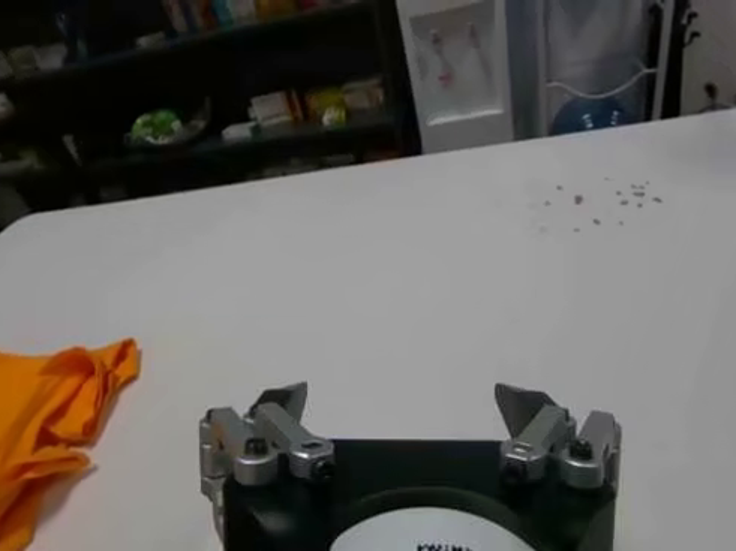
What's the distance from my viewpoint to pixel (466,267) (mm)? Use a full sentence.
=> The camera sees pixel (466,267) at a depth of 449 mm.
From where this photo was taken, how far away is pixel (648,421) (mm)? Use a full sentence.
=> The camera sees pixel (648,421) at a depth of 293 mm.
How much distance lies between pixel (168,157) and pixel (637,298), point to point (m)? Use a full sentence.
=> Pixel (168,157) and pixel (637,298) are 1.909 m apart.
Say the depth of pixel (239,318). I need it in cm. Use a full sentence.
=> The estimated depth of pixel (239,318) from the camera is 47.3 cm.
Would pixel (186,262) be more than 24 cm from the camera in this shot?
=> Yes.
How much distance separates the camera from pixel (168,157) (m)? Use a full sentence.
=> Pixel (168,157) lies at roughly 1.940 m from the camera.
